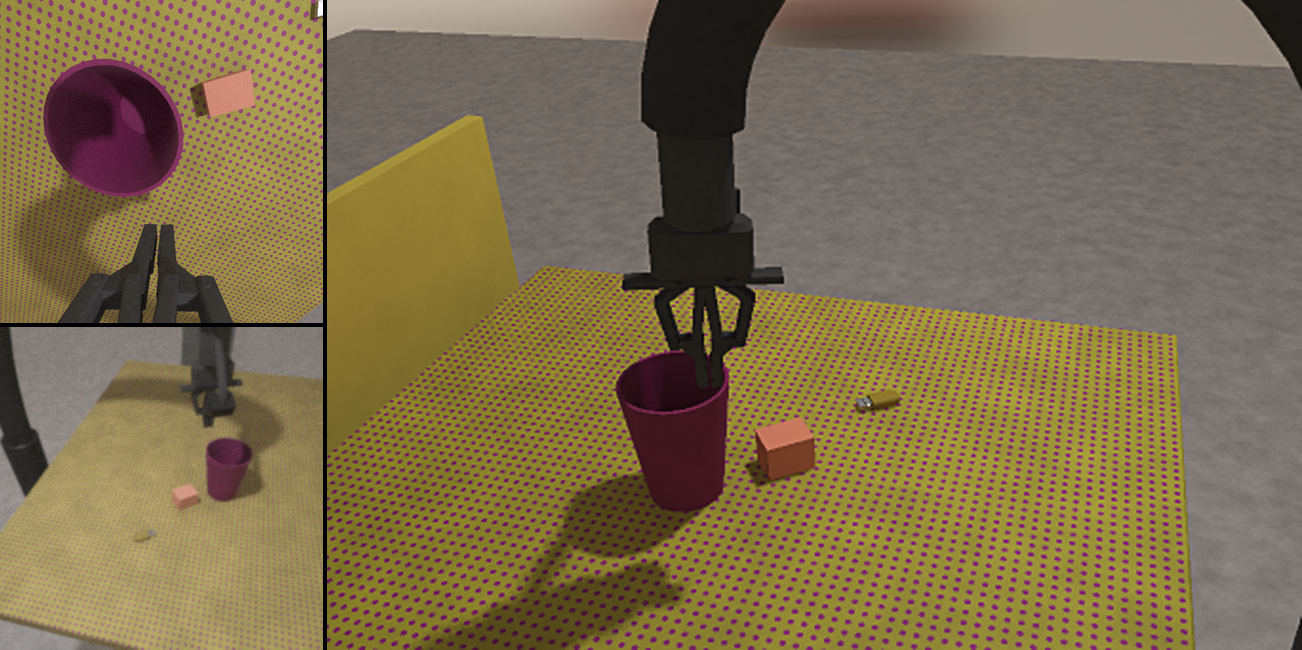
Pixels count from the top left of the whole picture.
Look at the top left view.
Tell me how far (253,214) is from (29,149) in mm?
311

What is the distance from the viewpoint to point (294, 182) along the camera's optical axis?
235 millimetres

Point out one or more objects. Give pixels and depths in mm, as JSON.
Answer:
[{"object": "block", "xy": [228, 93], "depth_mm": 173}, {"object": "cup", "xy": [113, 127], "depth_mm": 201}]

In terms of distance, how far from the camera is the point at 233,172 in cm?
23.9

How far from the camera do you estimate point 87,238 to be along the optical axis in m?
0.32

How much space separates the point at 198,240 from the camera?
0.962 feet

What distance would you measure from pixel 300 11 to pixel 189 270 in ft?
1.20

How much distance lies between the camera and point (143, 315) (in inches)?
15.50

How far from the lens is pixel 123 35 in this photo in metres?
0.19

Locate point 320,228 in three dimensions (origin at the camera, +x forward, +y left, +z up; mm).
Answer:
(259, -225, -96)

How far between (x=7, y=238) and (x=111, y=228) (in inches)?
7.23

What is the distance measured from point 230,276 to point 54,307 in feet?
1.20

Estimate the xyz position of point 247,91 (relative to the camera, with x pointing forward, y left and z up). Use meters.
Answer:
(0.170, -0.079, 0.064)

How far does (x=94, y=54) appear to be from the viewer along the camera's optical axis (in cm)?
20.3

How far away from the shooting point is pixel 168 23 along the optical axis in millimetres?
183
